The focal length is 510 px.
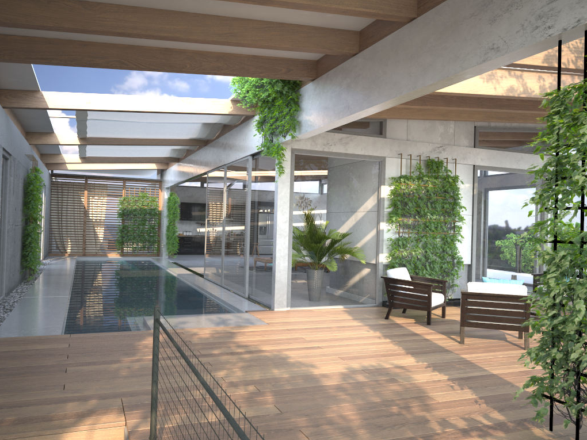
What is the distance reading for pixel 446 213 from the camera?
9.36 metres

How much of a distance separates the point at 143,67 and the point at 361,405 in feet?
15.1

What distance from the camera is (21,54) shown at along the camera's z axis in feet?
18.6

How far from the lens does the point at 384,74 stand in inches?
212

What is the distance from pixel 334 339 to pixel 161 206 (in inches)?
618

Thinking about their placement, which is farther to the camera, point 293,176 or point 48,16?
point 293,176

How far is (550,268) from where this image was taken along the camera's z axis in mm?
3405

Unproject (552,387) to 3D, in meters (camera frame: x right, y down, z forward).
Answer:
(1.73, 1.12, 3.41)

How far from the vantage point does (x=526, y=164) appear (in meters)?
10.3

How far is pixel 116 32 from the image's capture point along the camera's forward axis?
16.3 ft

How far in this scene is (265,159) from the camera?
9195 mm

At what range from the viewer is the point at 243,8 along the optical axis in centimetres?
516

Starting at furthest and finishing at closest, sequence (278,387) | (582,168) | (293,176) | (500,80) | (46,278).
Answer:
(46,278) → (293,176) → (500,80) → (278,387) → (582,168)

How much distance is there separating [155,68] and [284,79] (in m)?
1.74

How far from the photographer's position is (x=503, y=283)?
622cm

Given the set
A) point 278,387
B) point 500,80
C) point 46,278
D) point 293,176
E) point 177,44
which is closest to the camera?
point 278,387

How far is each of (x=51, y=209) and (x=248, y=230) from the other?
13.1 meters

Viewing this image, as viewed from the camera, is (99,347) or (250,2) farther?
(99,347)

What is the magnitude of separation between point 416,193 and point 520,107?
2178 mm

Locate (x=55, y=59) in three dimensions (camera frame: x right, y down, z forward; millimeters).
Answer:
(-2707, -1826, 5805)

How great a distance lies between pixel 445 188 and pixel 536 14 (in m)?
5.83

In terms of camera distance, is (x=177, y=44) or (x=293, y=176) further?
(x=293, y=176)

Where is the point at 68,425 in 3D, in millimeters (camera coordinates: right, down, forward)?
(-1507, 1374, 3414)
